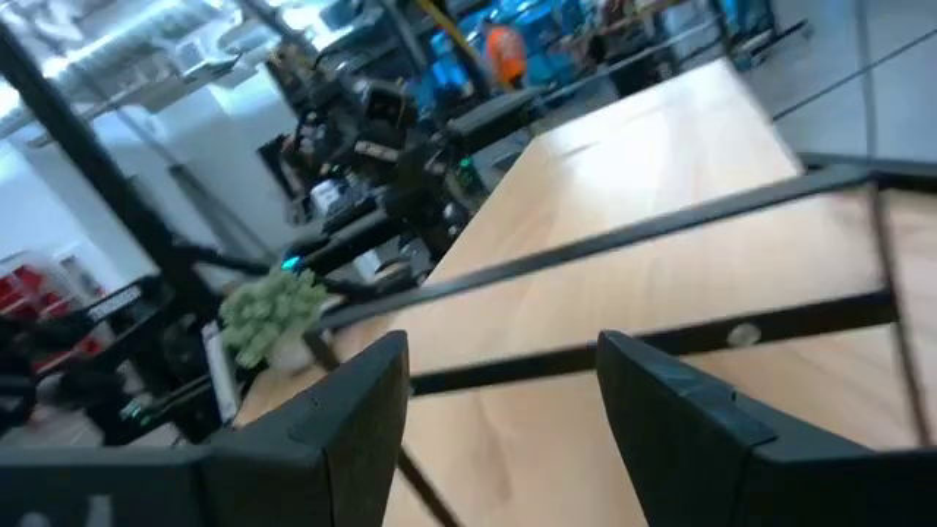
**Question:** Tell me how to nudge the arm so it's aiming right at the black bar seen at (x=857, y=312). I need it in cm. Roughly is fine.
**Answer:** right: 9 centimeters, up: 0 centimeters

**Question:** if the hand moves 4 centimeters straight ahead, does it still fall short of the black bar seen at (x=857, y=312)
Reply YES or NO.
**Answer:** NO

